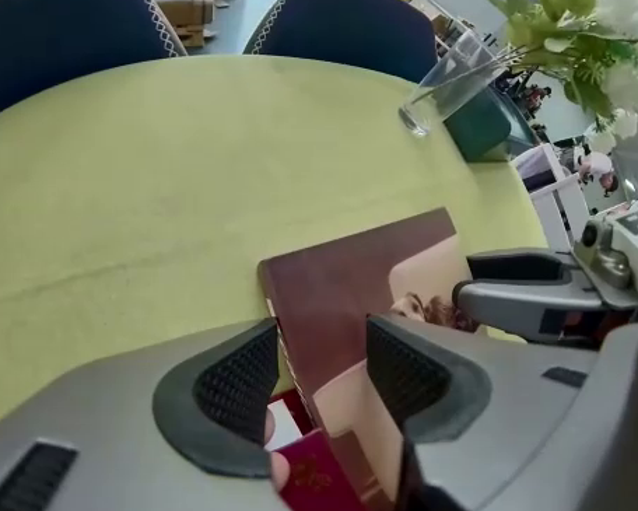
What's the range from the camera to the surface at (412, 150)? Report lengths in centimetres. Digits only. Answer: 21.5
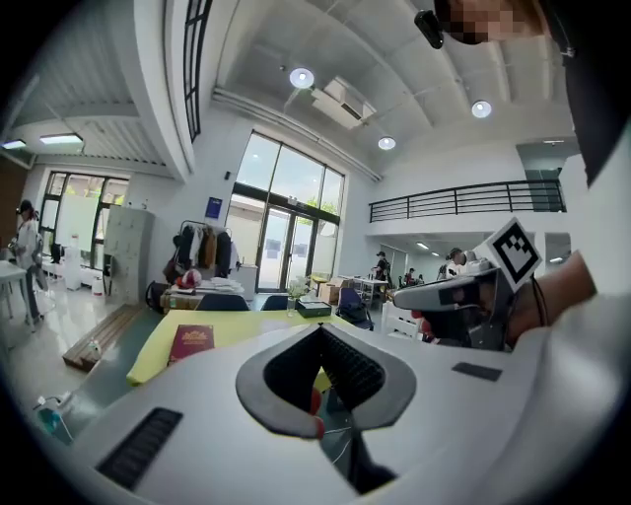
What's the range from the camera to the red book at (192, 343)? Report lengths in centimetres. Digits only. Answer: 42.4
